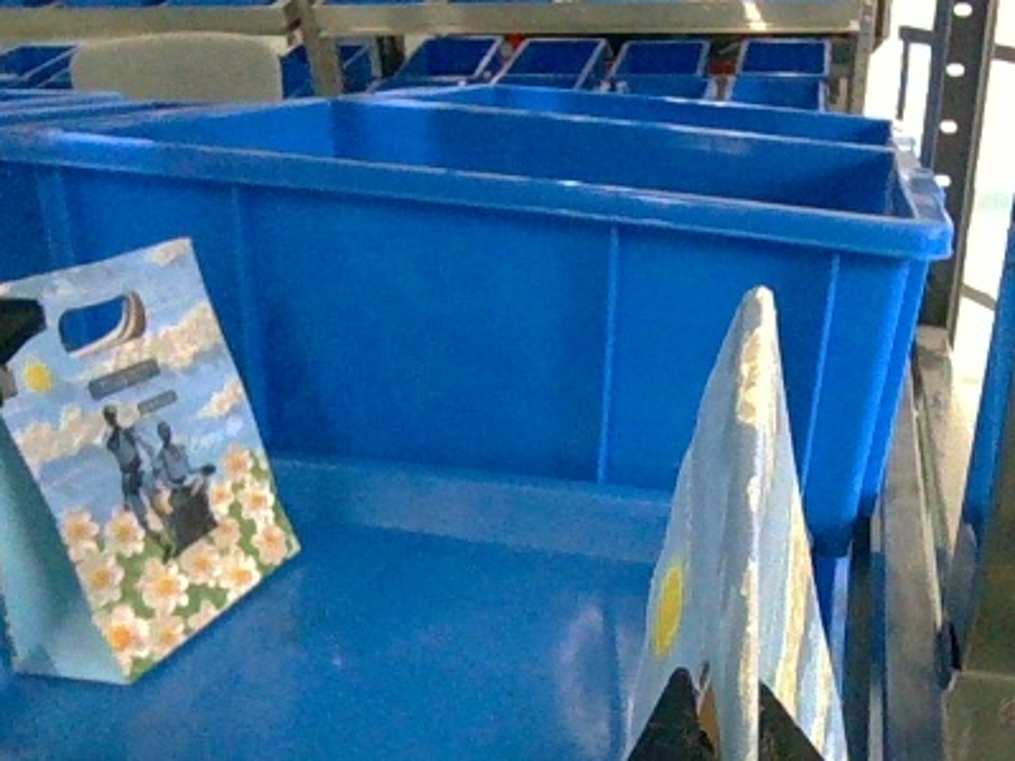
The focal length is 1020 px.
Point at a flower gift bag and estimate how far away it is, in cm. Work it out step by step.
Location: (136, 517)
Edges: (68, 271), (168, 653)
Span in the image = √((168 − 68)² + (653 − 271)²) = 395 px
Real span ≈ 15.2 cm
Depth = focal length × real span / span in the image = 1020 × 15.2 / 395 = 39.3 cm
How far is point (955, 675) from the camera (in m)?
0.363
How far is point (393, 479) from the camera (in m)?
0.526
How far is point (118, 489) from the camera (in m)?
0.388
